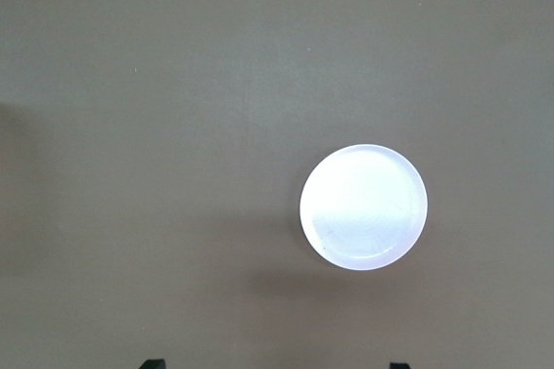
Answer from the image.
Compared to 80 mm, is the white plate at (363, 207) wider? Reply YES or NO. YES
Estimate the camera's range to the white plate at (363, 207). Around 565 mm.
